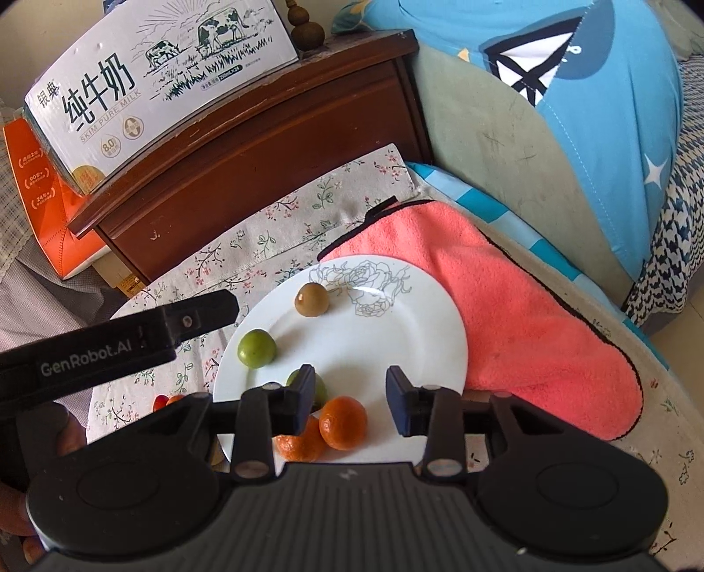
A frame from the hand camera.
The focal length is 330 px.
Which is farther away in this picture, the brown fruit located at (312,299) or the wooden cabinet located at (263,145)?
The wooden cabinet

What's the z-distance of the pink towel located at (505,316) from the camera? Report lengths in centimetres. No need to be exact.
20 cm

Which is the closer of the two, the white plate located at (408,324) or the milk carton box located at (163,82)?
The white plate

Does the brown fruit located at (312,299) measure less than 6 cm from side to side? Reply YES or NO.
YES

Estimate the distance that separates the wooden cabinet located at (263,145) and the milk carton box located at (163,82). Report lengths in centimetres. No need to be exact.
16 cm

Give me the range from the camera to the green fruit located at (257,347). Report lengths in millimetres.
249 mm

